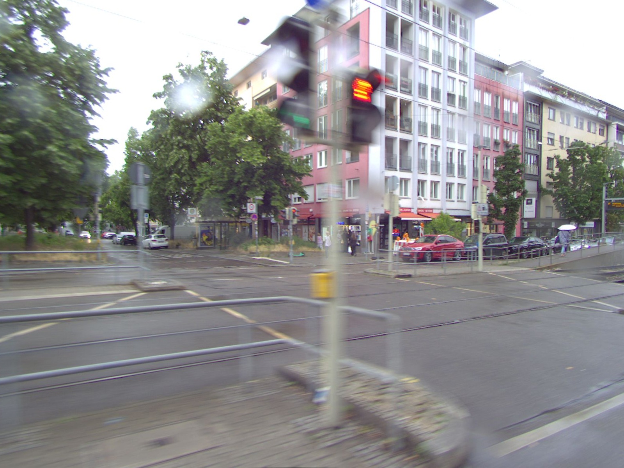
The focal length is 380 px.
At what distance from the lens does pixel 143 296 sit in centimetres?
844

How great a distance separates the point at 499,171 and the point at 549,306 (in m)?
28.2

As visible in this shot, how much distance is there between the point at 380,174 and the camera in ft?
95.3

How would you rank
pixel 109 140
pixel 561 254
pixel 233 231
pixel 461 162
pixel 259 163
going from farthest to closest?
pixel 461 162 > pixel 233 231 > pixel 259 163 > pixel 561 254 > pixel 109 140

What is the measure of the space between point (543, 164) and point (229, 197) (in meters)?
37.6

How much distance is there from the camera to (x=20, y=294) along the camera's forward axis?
8.03m

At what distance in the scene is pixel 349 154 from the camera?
2.97m

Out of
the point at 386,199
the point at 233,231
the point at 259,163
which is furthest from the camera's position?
the point at 233,231

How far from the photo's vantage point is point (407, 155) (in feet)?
103

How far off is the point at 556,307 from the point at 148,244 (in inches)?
1435

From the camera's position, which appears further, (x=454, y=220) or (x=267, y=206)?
(x=454, y=220)

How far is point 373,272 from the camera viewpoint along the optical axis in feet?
46.8

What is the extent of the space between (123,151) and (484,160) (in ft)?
119

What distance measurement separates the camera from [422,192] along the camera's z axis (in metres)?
32.6

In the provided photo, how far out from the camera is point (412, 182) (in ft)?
102

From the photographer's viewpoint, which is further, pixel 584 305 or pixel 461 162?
pixel 461 162

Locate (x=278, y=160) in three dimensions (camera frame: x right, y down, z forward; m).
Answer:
(-2.41, -5.02, 27.34)

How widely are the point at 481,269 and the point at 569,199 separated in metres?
33.1

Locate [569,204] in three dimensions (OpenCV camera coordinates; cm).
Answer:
(2705, -293, 4154)

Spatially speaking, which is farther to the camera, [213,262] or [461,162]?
[461,162]

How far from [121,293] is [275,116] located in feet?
24.2

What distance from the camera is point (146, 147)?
4013cm

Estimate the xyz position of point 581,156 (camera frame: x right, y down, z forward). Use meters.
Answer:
(34.79, -9.57, 51.14)
